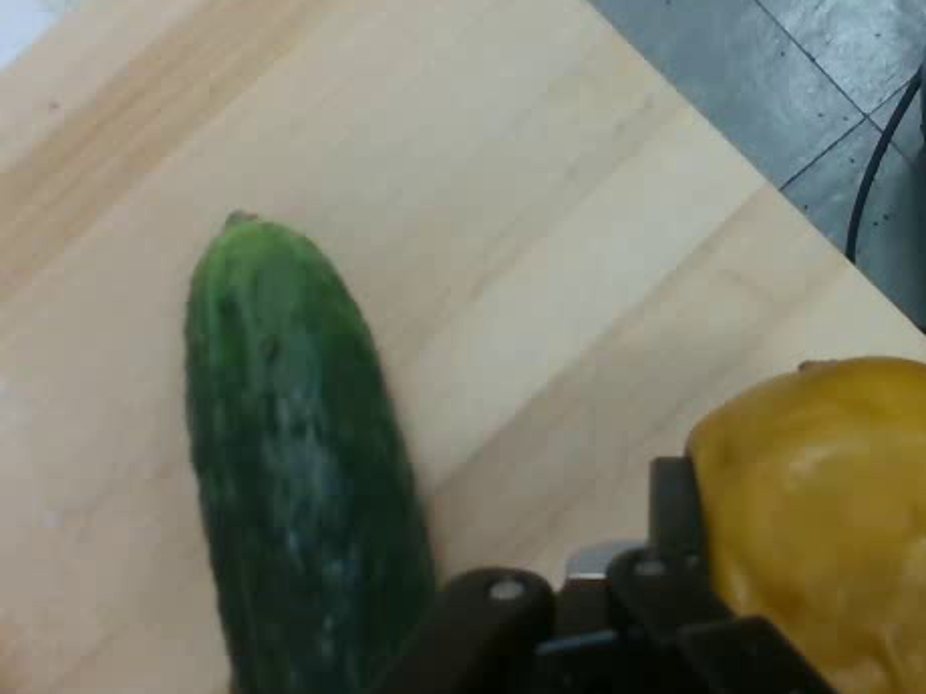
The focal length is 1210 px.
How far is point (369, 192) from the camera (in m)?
0.269
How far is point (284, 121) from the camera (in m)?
0.273
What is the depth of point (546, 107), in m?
0.269
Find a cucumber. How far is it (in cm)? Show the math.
Position in the image: (311, 511)
Edge pixels: (202, 508), (410, 472)
Apparent size = sqrt((410 - 202)^2 + (508 - 472)^2) = 211 px
Real size: about 3.8 cm
Depth = focal length * real size / apparent size = 1210 * 3.8 / 211 = 21.8 cm
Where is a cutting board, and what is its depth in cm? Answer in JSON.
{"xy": [337, 55], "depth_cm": 27.5}
